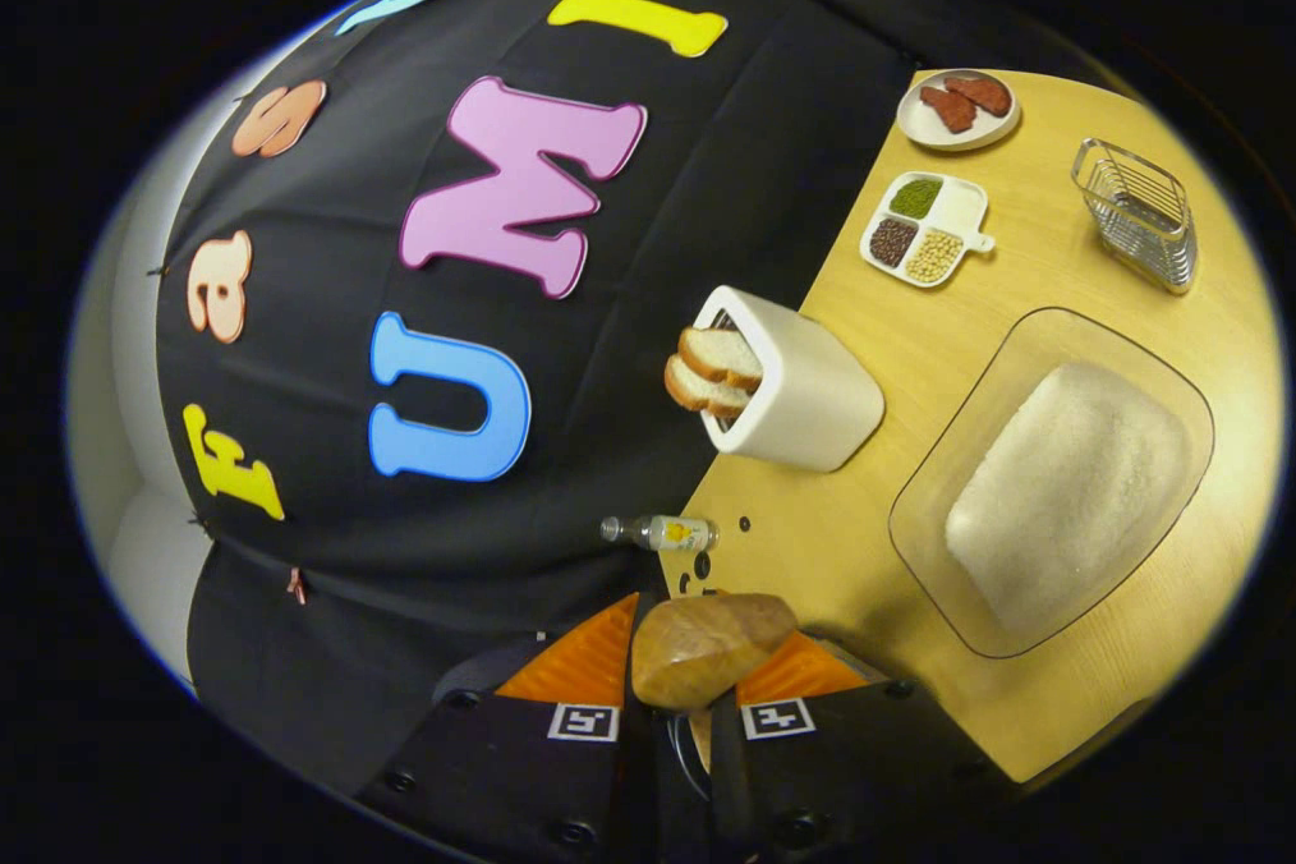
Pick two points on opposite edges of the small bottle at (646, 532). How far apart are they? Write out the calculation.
Real size ≈ 18.6 cm
Opposite edges: (601, 531), (717, 534)
Apparent size = √((717 − 601)² + (534 − 531)²) = 116 px
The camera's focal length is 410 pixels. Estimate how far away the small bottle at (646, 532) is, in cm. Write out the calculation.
Distance from the camera = focal length × real size / apparent size = 410 × 18.6 / 116 = 65.7 cm
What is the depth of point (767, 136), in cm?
49.1
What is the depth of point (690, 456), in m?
0.764
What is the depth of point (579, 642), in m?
0.098
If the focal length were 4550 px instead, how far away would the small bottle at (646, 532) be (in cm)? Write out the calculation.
Distance from the camera = focal length × real size / apparent size = 4550 × 18.6 / 116 = 729.6 cm
